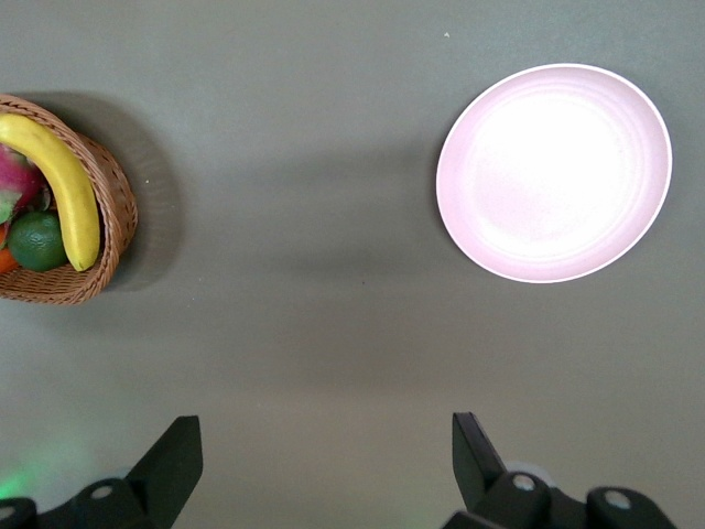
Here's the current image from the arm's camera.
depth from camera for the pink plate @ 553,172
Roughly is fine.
0.40 metres.
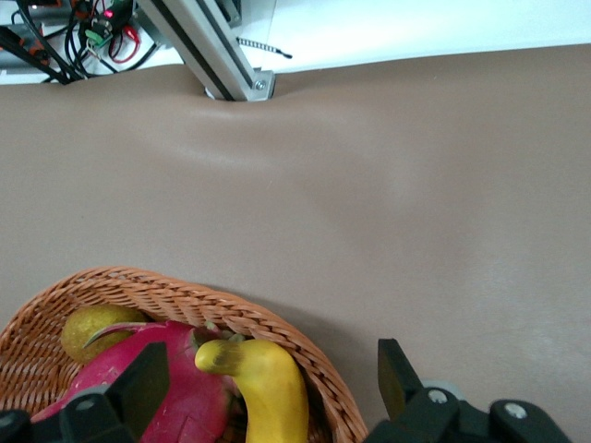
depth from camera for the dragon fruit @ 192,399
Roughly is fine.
0.23 metres.
